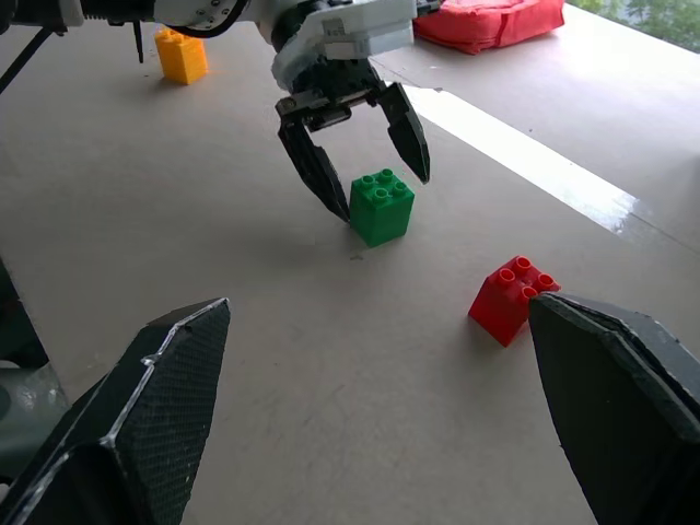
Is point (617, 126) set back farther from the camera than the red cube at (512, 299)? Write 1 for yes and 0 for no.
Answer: 1
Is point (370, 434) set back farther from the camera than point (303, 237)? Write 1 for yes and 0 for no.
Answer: 0
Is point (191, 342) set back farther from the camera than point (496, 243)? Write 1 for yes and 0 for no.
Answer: 0
